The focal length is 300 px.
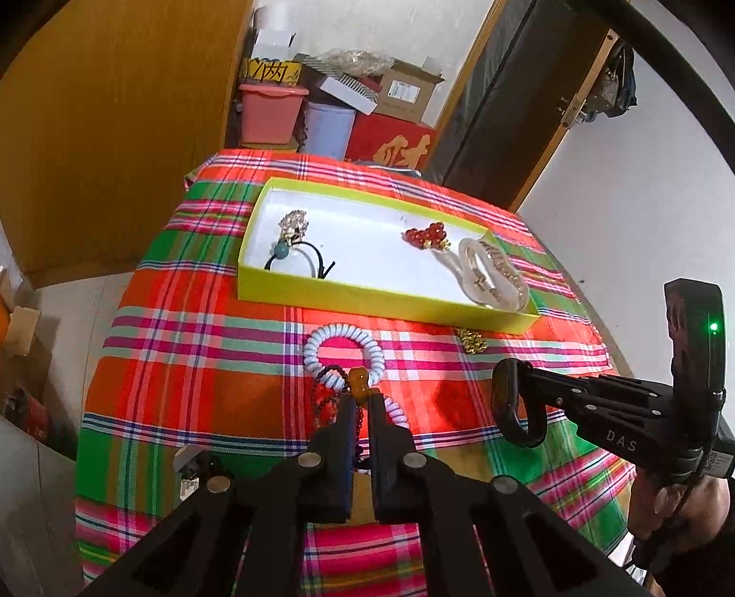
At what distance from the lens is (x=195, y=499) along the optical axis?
51 millimetres

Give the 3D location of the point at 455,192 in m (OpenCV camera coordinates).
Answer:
(0.162, -0.199, 0.506)

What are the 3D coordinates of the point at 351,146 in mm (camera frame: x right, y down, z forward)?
(-63, -610, 1069)

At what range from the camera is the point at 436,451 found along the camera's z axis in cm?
17.2

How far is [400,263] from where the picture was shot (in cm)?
29.2

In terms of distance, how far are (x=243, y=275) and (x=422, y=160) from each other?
1.283 meters

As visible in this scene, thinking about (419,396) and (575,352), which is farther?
(575,352)

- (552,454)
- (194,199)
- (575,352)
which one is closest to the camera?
(552,454)

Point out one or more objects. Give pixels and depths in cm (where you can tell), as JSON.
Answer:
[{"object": "dark bead bracelet", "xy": [321, 396]}, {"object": "amber bead", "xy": [358, 380], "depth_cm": 12.9}, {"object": "yellow tray", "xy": [381, 300], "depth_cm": 21.8}]

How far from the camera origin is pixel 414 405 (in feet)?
0.629

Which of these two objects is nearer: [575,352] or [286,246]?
[286,246]

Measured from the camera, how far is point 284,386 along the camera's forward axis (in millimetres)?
172

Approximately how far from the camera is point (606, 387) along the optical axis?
159 millimetres

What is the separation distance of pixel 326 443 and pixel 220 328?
13.5 centimetres

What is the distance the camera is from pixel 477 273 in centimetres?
29.2

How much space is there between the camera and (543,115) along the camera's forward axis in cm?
146.1

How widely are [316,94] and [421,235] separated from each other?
2.744 ft

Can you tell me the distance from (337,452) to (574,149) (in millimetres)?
2203
